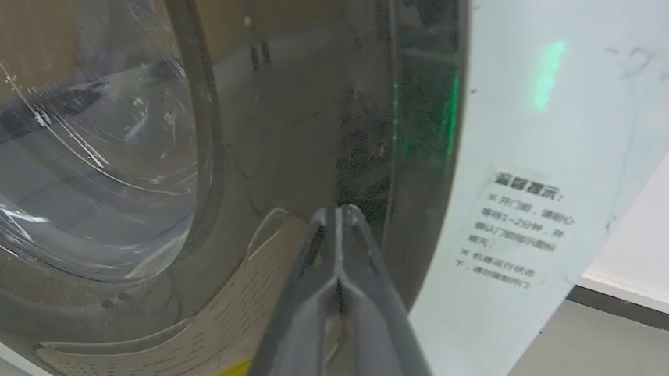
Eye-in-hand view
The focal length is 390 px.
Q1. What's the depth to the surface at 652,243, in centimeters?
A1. around 64.4 cm

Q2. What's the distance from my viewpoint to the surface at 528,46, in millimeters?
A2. around 107 mm

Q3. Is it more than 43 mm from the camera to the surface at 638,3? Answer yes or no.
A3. yes

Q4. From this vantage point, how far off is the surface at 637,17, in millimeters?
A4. around 98 mm

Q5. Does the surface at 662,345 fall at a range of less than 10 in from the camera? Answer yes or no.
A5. no

